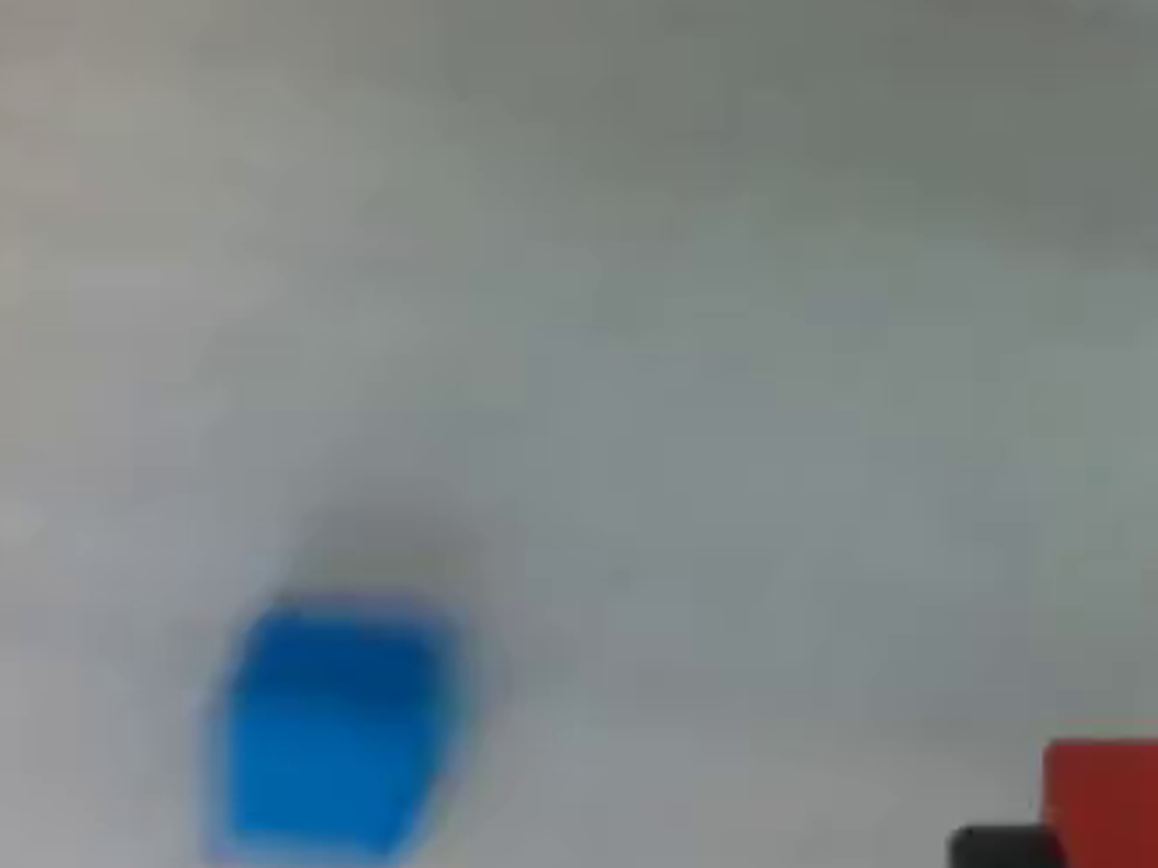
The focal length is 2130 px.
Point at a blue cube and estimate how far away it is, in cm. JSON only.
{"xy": [341, 705], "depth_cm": 28.1}
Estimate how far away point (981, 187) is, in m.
0.27
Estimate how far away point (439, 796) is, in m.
0.32
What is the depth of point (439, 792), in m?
0.32
